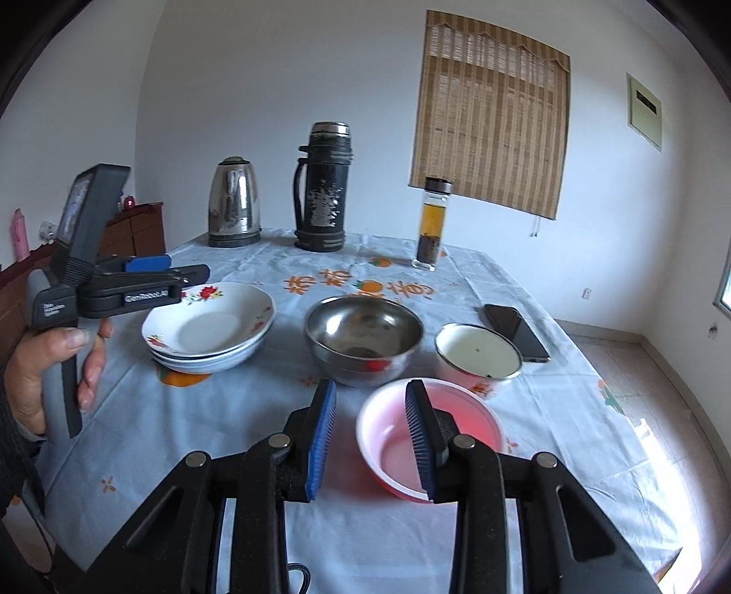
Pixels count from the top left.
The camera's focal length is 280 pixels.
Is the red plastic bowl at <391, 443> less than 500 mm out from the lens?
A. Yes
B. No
A
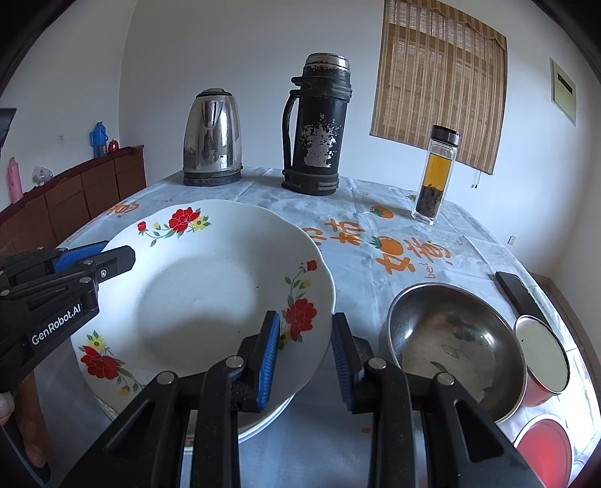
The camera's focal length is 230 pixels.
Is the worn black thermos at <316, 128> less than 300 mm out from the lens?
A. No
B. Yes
A
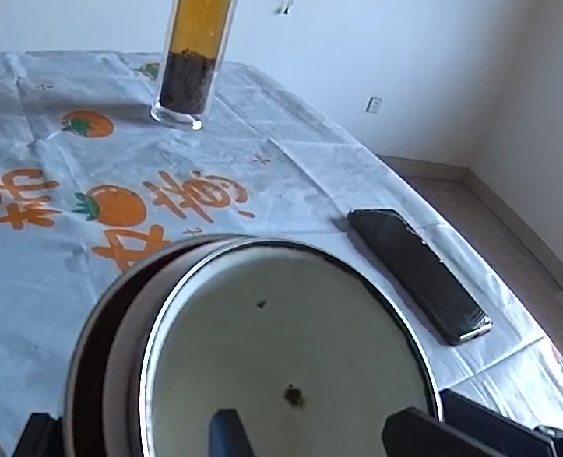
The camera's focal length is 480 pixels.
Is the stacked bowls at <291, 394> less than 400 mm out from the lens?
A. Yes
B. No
A
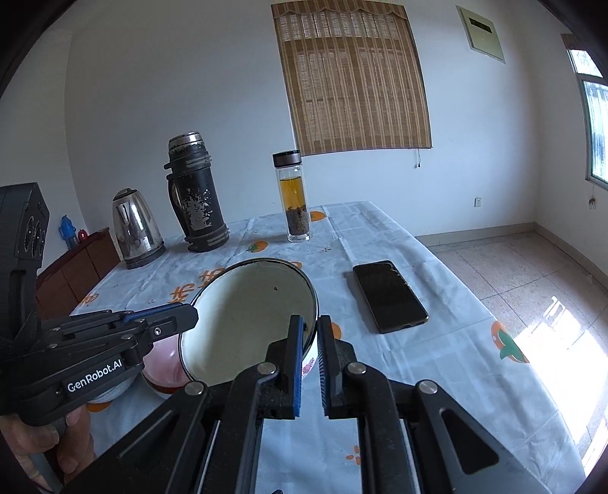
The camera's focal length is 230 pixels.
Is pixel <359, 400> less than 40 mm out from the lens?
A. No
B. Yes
A
